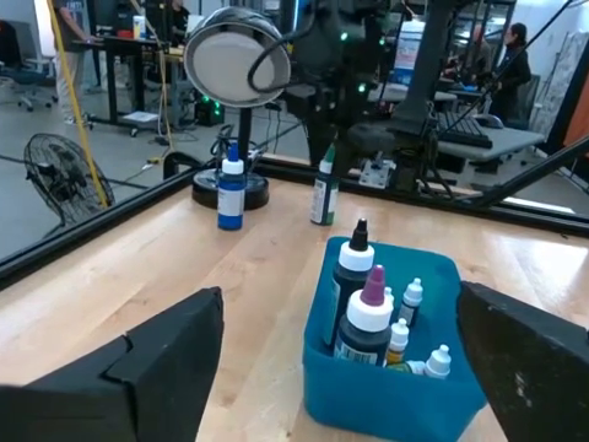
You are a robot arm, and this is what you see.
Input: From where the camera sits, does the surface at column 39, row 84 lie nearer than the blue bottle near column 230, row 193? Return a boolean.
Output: false
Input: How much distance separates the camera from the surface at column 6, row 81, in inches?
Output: 165.2 inches
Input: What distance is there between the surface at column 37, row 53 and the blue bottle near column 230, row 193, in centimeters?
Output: 463.5 centimeters
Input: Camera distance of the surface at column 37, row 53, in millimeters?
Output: 4053 millimeters
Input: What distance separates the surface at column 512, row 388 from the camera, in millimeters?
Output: 81 millimeters
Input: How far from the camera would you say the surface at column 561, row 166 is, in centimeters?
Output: 69.3 centimeters
